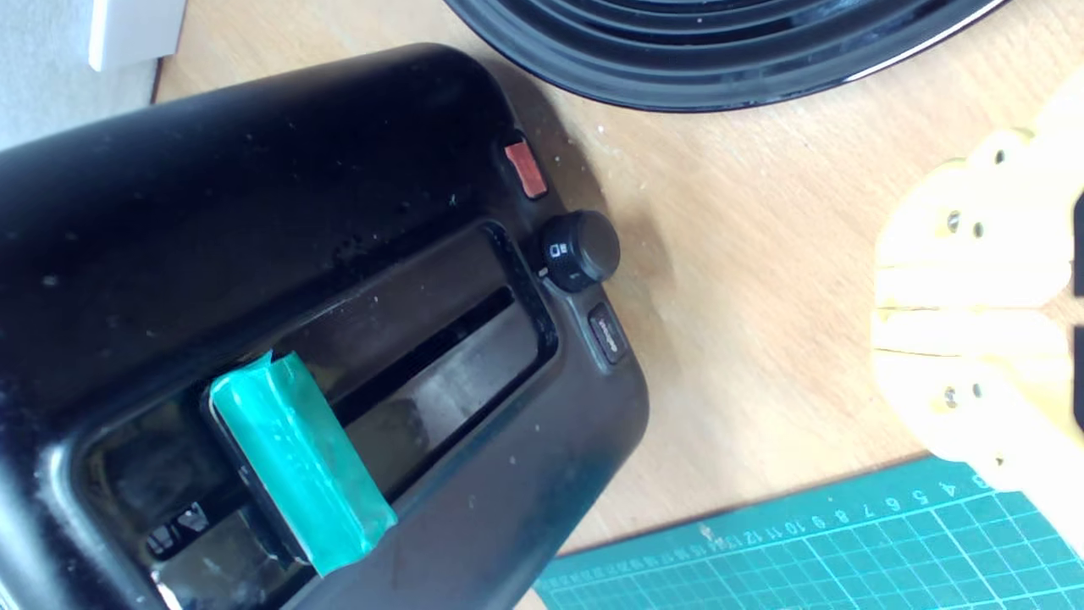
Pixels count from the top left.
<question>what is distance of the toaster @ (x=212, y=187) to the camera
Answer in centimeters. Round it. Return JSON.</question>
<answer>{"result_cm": 20}</answer>
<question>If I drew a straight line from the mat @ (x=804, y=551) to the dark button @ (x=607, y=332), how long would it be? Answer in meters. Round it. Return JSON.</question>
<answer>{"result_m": 0.19}</answer>
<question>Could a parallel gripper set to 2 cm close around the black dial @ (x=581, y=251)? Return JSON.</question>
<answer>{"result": false}</answer>
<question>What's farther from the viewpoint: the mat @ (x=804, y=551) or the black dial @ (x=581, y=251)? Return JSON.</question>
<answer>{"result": "mat"}</answer>
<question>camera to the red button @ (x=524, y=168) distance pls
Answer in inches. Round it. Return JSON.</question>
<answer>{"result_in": 12}</answer>
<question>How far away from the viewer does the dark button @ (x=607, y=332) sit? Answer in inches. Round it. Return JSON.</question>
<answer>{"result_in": 13}</answer>
